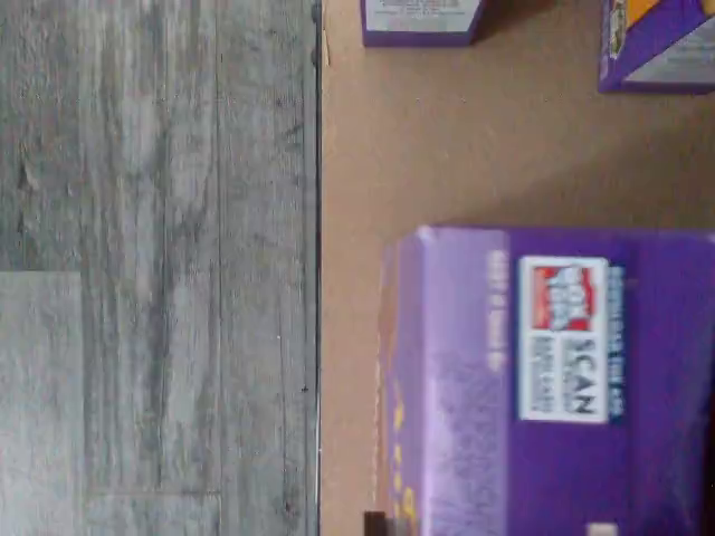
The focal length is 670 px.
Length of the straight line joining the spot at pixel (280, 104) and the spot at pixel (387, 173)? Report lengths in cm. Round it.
About 10 cm.
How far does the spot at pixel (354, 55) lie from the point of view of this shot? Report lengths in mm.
It's about 300 mm away.
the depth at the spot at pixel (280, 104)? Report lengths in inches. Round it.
The depth is 15 in.
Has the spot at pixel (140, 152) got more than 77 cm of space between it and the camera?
No.
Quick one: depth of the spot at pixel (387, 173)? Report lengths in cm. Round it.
About 30 cm from the camera.
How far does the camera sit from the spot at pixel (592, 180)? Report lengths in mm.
Maybe 302 mm.
